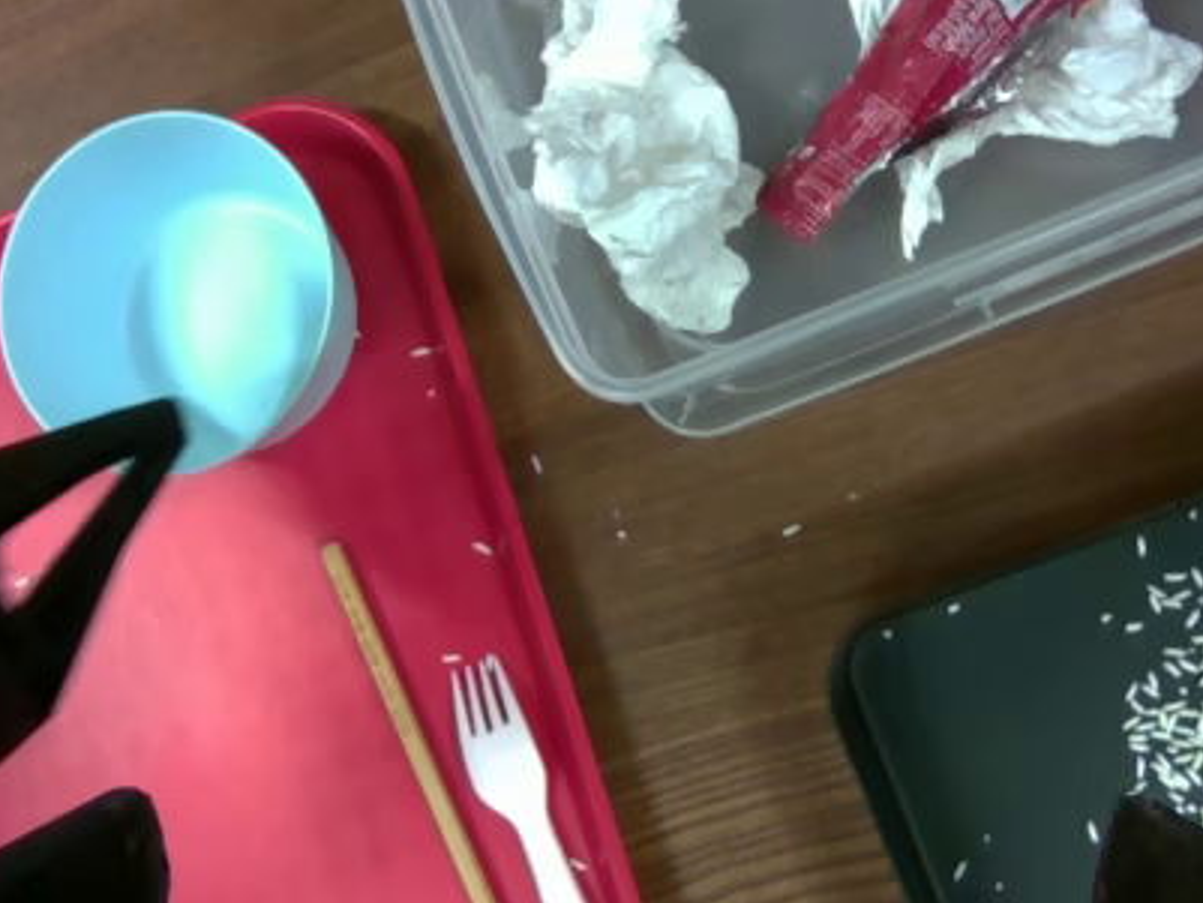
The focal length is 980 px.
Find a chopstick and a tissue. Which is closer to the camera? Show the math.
Chopstick: at (349, 592), depth ≈ 34.5 cm
Tissue: at (643, 181), depth ≈ 29.4 cm
Compare the depths: 29.4 < 34.5
Closer to the camera: tissue
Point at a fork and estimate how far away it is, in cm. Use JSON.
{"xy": [496, 736], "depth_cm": 33.0}
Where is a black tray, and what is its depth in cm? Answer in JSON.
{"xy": [982, 712], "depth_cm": 31.4}
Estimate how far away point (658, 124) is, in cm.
30.1
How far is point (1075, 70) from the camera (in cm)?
29.4
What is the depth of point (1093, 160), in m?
0.314
